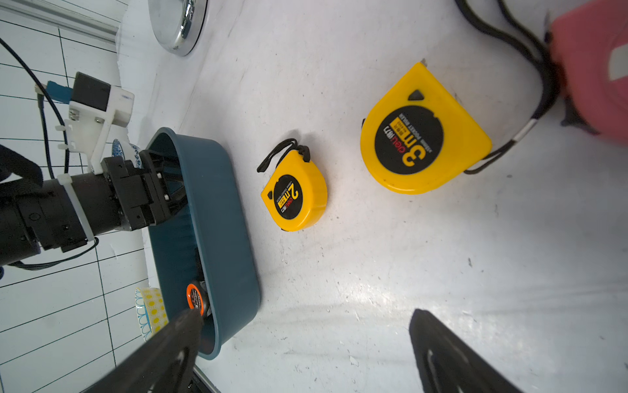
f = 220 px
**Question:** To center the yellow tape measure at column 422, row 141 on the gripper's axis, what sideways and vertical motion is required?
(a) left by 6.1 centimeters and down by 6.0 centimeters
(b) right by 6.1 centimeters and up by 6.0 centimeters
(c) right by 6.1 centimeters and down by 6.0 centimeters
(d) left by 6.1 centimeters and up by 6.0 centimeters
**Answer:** b

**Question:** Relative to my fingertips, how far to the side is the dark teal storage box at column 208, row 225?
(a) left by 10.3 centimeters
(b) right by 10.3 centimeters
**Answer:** a

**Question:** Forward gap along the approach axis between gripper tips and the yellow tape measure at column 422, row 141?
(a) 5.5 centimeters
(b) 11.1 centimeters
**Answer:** a

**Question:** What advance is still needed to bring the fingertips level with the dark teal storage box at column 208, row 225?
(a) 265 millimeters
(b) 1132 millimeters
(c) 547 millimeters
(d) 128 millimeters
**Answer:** d

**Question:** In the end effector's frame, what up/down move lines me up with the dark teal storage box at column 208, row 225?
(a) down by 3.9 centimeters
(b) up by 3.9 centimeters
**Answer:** a

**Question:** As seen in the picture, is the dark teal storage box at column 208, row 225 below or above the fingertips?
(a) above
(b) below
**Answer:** a

